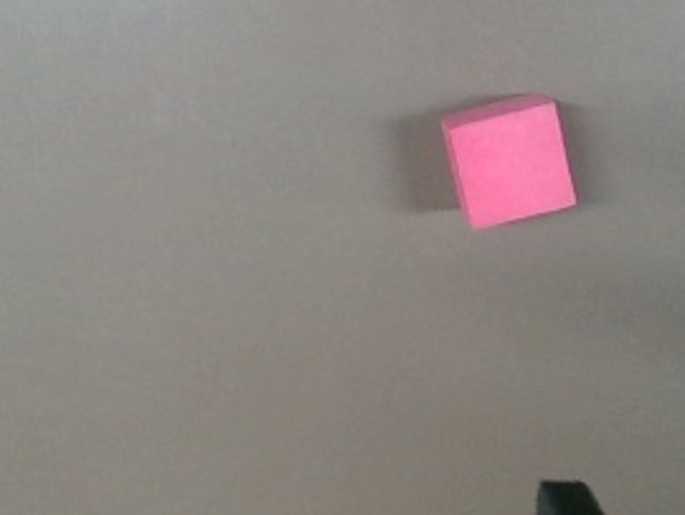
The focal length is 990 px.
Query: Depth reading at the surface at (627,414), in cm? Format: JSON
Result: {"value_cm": 64.2}
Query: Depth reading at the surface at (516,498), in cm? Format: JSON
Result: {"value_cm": 65.8}
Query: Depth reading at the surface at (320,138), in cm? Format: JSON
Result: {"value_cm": 60.3}
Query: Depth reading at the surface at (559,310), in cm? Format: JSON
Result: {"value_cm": 62.6}
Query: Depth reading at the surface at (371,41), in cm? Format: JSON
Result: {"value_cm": 58.8}
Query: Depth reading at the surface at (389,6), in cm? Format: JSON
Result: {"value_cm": 58.2}
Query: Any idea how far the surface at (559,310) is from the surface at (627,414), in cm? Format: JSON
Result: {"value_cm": 8.2}
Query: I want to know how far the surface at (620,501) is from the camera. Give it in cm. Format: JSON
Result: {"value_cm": 65.7}
